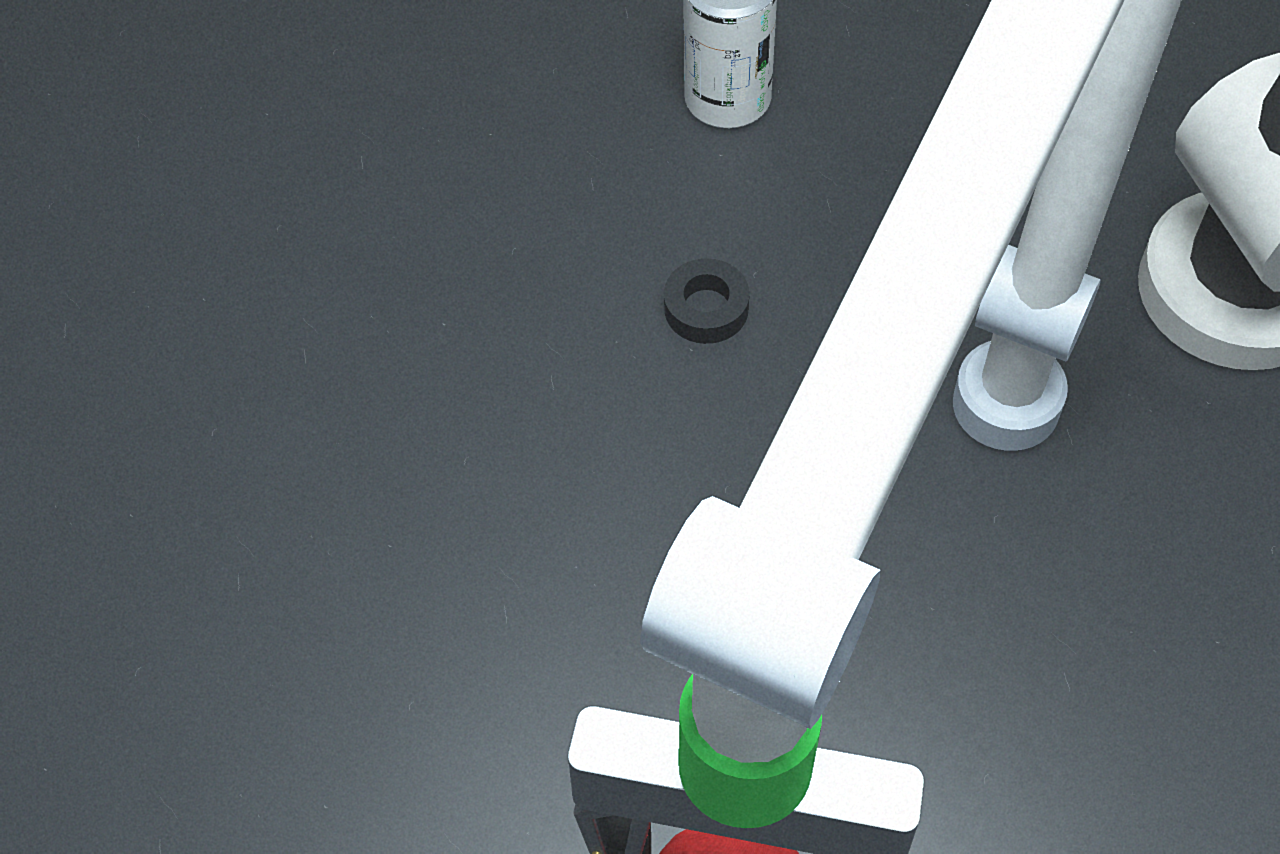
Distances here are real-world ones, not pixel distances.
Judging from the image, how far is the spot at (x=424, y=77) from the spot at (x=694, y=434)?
~383 mm
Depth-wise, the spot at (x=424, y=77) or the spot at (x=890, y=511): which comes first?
the spot at (x=890, y=511)
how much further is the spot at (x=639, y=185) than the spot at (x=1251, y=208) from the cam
~208 mm
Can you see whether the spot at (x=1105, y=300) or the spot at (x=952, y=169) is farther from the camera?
the spot at (x=1105, y=300)
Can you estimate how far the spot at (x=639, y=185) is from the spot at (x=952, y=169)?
~691 mm
